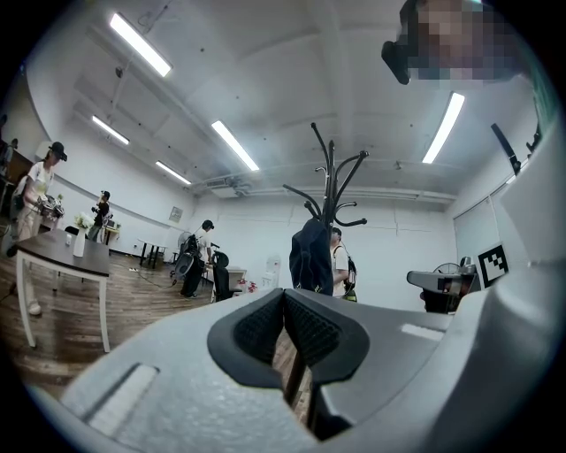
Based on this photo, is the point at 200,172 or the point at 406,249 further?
the point at 200,172

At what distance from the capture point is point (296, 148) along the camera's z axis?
3035mm

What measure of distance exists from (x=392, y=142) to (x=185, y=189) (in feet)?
23.055

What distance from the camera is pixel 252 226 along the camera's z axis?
3.830 m

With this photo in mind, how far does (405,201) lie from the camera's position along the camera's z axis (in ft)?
8.200

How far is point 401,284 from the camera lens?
204.4 cm

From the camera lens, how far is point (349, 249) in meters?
2.688

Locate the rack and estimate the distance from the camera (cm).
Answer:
[329,177], 50.2 cm

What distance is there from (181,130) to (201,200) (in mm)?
3318

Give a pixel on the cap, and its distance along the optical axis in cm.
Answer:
(311, 257), 35.5 cm

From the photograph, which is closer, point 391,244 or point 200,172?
point 391,244

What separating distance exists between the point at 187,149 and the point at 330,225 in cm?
449.8

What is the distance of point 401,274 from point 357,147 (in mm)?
2967

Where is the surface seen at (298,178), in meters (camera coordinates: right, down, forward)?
(0.434, -1.303, 3.645)

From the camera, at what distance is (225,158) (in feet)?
11.085

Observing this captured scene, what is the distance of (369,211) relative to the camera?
109.55 inches

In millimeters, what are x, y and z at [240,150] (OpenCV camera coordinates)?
(-770, -1344, 2201)

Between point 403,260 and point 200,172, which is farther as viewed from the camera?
point 200,172

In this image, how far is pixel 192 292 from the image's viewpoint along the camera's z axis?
2.491 metres
